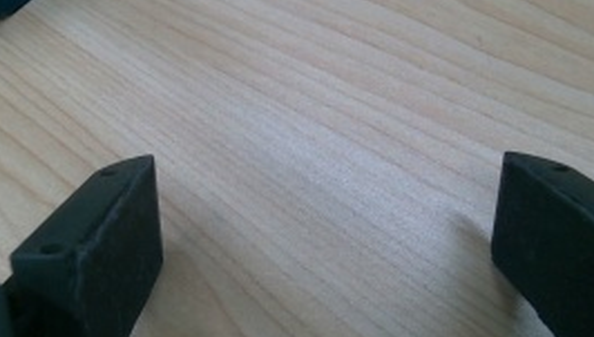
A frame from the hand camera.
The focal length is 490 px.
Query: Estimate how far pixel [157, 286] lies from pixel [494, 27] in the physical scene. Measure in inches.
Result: 4 inches
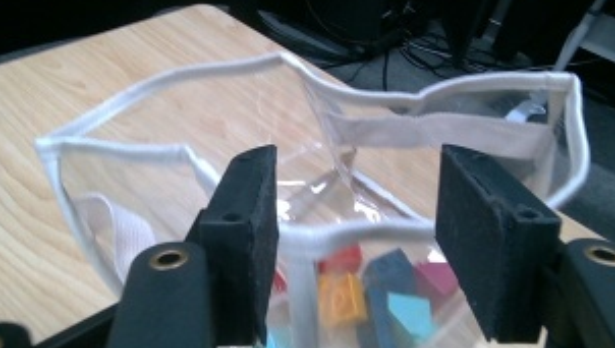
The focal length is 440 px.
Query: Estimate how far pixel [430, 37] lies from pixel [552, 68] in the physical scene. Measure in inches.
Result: 22 inches
